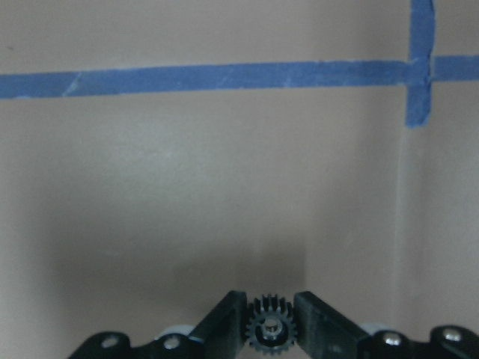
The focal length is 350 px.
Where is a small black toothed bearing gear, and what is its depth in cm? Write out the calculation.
Pixel: (272, 332)
Edge pixels: (247, 324), (295, 324)
Apparent size = 295 - 247 = 48 px
Physical size ≈ 1.9 cm
Distance from the camera = focal length × physical size / apparent size = 350 × 1.9 / 48 = 13.9 cm
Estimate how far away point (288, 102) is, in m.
0.15
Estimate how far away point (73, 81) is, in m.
0.15
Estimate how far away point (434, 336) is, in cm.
10.1
